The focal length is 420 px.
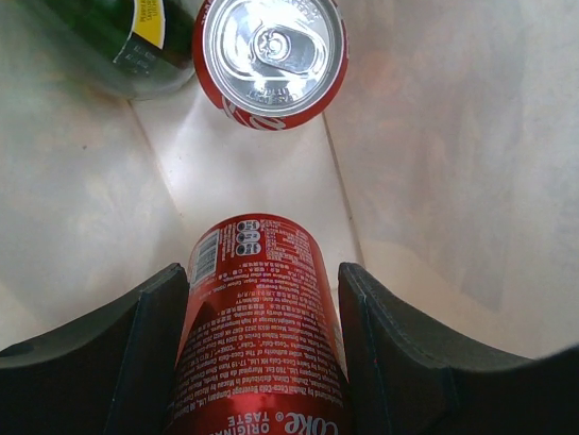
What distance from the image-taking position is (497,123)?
0.159m

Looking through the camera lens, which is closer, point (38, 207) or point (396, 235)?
point (38, 207)

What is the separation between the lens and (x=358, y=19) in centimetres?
22.1

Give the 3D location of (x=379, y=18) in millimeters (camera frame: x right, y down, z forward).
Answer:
(45, -99, 208)

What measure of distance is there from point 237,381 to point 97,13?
118 millimetres

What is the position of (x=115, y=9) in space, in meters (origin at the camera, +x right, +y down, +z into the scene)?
(-0.057, -0.068, 0.134)

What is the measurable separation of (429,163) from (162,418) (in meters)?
0.162

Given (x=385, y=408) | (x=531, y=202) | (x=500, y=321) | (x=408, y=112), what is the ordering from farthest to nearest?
(x=408, y=112)
(x=500, y=321)
(x=531, y=202)
(x=385, y=408)

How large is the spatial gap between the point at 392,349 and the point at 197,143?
0.724 feet

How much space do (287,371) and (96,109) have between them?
18.6 cm

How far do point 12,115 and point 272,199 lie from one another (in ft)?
0.528

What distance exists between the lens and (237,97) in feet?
0.534

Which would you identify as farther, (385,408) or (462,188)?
(462,188)

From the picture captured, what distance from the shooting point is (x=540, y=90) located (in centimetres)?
14.0

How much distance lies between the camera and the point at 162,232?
24.9cm

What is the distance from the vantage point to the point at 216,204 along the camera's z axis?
282 millimetres

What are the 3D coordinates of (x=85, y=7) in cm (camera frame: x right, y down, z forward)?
(-6.2, -6.4, 12.6)

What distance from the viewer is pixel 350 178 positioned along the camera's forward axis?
27.7 cm

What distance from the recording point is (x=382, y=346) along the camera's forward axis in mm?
85

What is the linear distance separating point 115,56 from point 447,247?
16.8 centimetres

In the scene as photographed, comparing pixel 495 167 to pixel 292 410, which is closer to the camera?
pixel 292 410

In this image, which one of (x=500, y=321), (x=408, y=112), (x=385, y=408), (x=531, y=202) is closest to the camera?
(x=385, y=408)

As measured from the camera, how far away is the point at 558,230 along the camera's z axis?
14.2 cm
